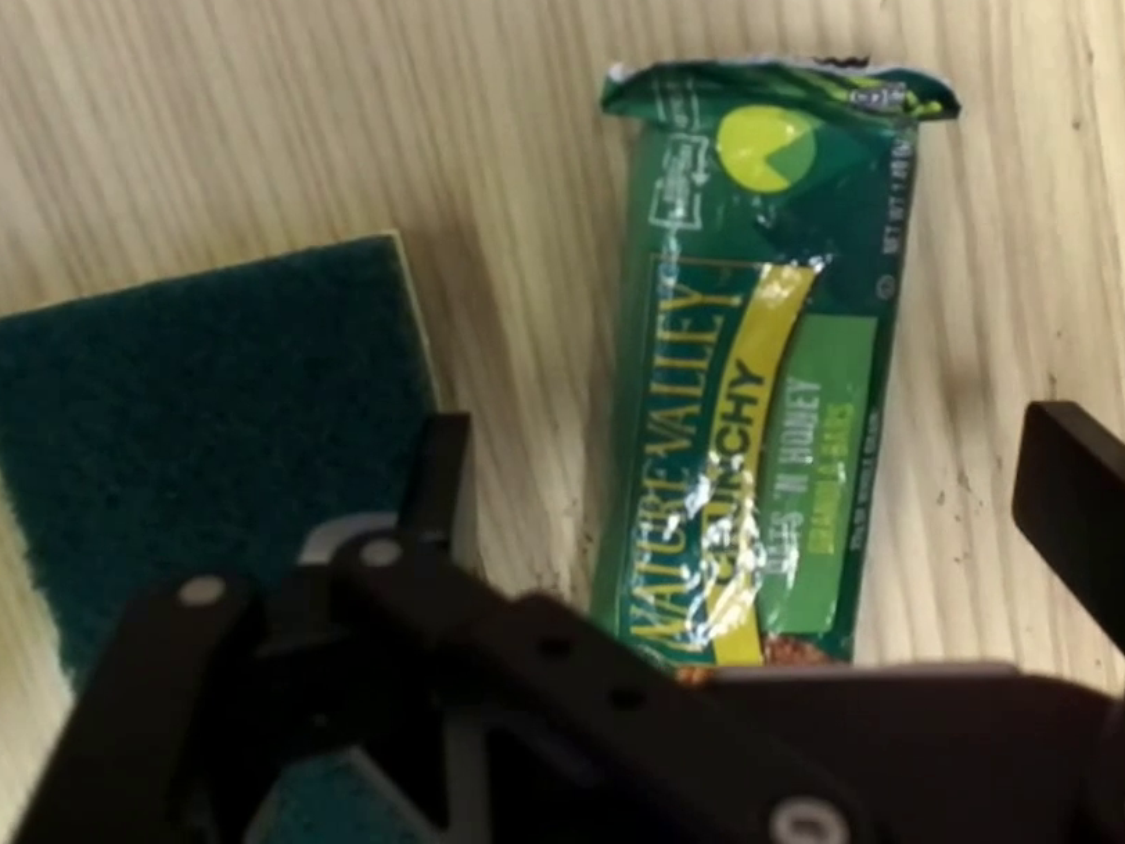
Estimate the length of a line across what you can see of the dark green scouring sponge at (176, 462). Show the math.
Actual size ~ 7.0 cm
Endpoints: (10, 504), (432, 399)
Apparent size = sqrt((432 - 10)**2 + (504 - 399)**2) = 435 px
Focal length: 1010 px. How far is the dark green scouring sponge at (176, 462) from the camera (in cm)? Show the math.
Distance from the camera = focal length * actual size / apparent size = 1010 * 7.0 / 435 = 16.3 cm
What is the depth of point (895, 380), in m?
0.182
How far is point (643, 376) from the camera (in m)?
0.158
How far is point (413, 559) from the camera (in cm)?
11.0
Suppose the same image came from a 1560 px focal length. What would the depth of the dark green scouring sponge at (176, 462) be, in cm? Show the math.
Distance from the camera = focal length * actual size / apparent size = 1560 * 7.0 / 435 = 25.1 cm
